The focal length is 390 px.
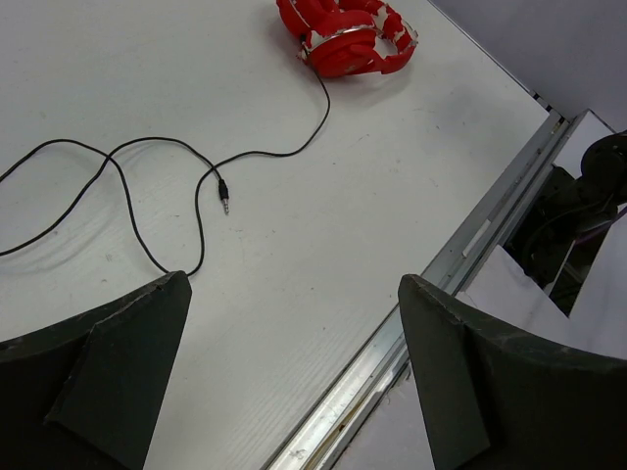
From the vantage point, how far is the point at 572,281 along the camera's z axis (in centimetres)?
48.3

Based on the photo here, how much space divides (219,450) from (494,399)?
0.26 metres

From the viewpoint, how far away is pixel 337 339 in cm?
34.6

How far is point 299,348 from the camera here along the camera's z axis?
331 millimetres

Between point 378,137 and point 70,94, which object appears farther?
point 378,137

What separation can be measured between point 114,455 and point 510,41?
79.5cm

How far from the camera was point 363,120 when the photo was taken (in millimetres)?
472

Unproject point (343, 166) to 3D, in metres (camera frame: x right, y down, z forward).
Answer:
(0.042, -0.080, 0.430)

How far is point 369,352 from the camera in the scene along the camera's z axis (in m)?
0.35

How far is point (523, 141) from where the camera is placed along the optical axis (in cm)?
56.6

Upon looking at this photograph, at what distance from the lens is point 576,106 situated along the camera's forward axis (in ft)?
2.18

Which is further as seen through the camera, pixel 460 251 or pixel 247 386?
pixel 460 251

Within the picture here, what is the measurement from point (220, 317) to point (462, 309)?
0.25 metres

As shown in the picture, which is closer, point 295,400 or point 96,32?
point 295,400

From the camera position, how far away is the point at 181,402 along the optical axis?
285 millimetres

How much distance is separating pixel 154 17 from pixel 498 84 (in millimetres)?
509

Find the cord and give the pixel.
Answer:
(270, 154)

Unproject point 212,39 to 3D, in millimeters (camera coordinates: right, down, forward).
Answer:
(-109, -232, 444)
